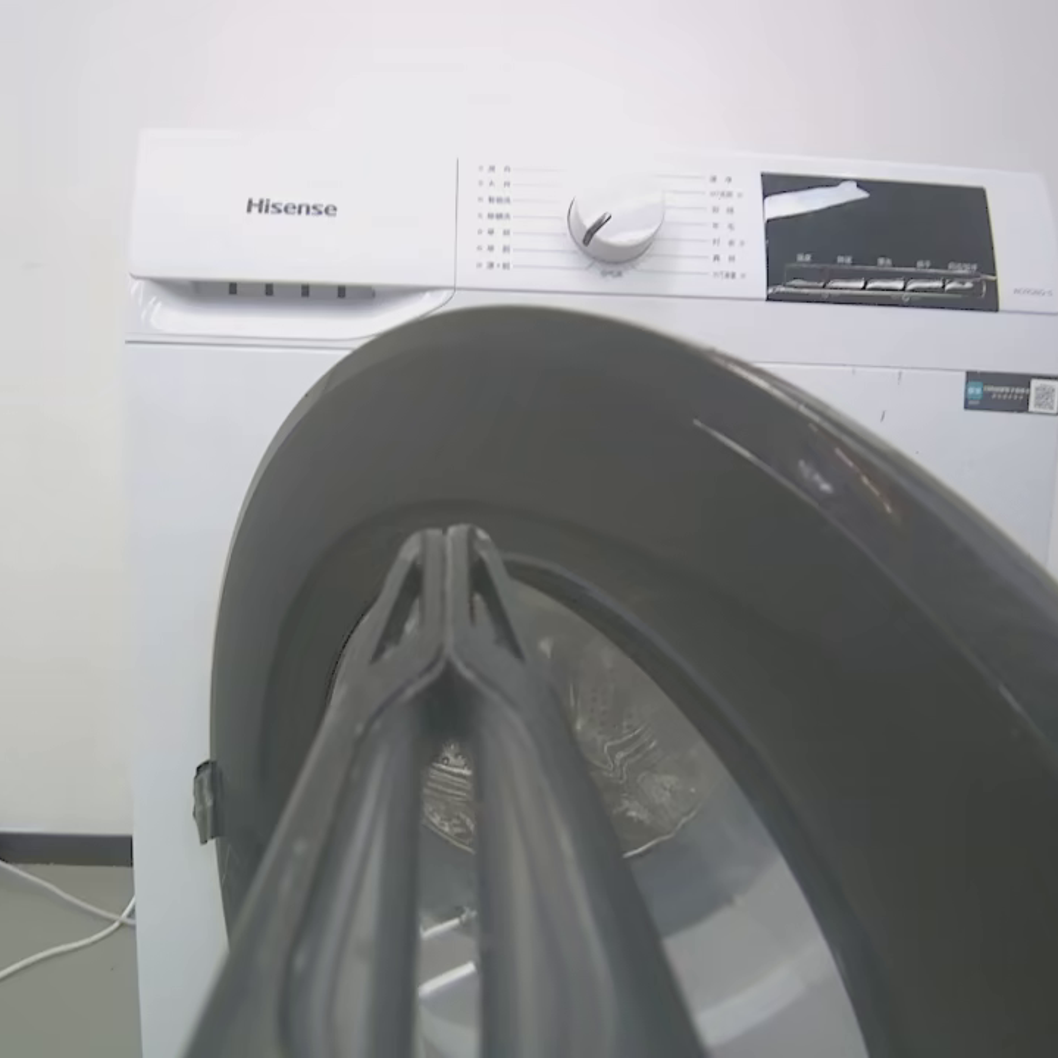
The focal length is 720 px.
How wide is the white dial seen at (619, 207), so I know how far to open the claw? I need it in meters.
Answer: approx. 0.058 m
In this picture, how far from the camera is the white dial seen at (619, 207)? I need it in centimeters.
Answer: approx. 44.0 cm
